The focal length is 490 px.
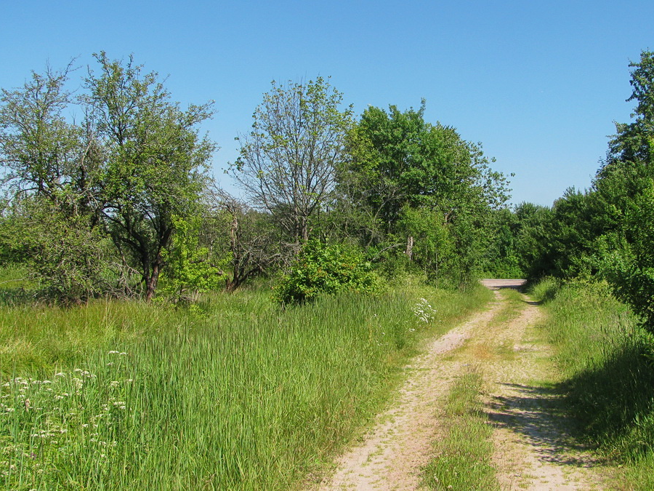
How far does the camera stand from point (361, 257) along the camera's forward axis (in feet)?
48.6

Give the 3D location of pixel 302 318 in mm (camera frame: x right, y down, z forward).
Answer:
(-451, 1396, 9416)

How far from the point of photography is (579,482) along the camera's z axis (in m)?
4.27

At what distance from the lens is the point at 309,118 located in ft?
62.9

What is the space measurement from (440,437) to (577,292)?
589 inches

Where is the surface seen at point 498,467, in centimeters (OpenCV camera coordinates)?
(168, 216, 462)

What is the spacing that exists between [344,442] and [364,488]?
3.58 feet

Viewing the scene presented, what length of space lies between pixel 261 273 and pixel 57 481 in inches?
692

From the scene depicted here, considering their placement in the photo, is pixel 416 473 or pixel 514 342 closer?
pixel 416 473

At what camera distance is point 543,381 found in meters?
8.02

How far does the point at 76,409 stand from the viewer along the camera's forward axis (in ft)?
14.2

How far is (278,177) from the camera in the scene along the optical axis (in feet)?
64.3

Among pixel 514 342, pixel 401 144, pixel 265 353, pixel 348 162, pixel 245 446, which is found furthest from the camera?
pixel 401 144

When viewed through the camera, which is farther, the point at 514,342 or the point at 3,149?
the point at 3,149

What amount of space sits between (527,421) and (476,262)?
21728 millimetres

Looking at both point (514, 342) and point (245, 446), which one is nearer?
point (245, 446)

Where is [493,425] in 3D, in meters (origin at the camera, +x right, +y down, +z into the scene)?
(2.06, 2.22, 5.87)

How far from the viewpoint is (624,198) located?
1607 centimetres

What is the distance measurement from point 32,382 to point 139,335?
17.0 ft

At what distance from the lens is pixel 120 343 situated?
713cm

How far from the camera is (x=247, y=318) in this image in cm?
1060

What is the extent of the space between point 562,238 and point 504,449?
72.4 ft

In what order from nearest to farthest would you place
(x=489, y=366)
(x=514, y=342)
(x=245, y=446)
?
1. (x=245, y=446)
2. (x=489, y=366)
3. (x=514, y=342)
